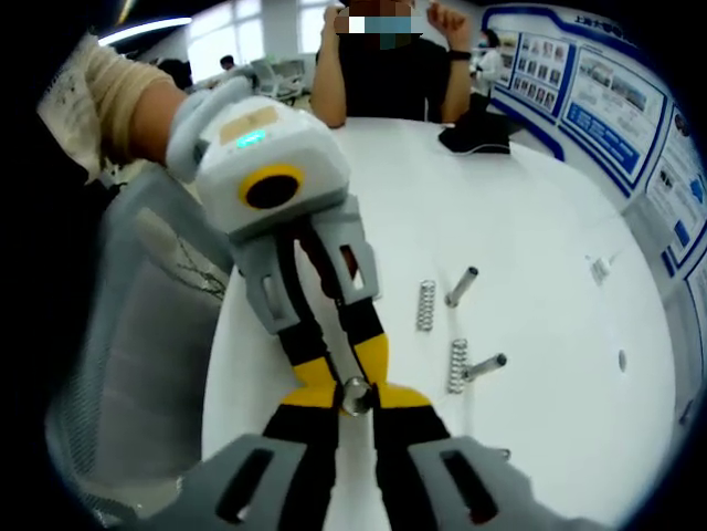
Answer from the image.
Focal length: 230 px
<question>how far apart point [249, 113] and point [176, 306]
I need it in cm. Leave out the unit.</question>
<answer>24.7</answer>
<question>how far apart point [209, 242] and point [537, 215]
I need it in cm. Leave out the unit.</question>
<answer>52.9</answer>
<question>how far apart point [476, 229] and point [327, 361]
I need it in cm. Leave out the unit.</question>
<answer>27.7</answer>
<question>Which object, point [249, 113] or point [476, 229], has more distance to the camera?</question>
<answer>point [476, 229]</answer>
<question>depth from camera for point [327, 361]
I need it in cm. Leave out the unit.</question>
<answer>12.8</answer>
